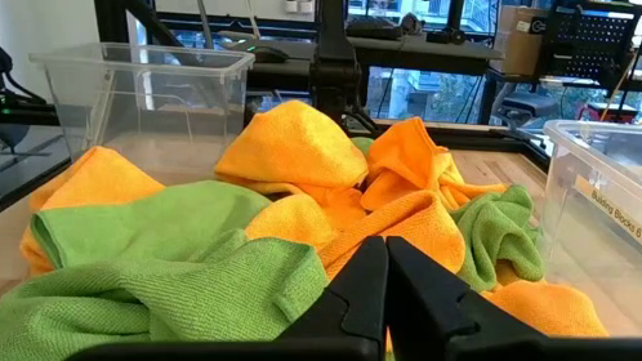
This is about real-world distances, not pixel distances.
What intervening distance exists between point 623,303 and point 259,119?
0.395 m

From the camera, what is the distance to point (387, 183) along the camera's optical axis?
1.502 ft

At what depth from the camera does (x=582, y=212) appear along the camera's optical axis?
33.5cm

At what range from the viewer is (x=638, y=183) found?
0.252m

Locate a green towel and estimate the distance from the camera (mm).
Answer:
[174, 298], 192 mm

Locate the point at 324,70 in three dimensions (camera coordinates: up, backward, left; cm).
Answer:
(18.3, -69.6, -0.7)

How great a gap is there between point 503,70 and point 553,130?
2.205 metres

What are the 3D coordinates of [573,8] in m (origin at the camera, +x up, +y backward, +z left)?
(0.880, -2.047, -1.288)

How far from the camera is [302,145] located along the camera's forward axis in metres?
0.477

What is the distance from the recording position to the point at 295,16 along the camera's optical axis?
3169 mm

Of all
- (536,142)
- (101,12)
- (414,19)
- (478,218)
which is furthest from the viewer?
(414,19)

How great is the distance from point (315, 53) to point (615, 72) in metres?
2.158

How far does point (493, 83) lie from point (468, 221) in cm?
241.6

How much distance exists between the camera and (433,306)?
6.7cm

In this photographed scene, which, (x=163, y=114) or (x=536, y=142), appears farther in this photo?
(x=536, y=142)

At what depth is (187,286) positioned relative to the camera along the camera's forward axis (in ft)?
0.643

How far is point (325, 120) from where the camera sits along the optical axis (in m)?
0.520

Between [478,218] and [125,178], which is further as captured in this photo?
[125,178]
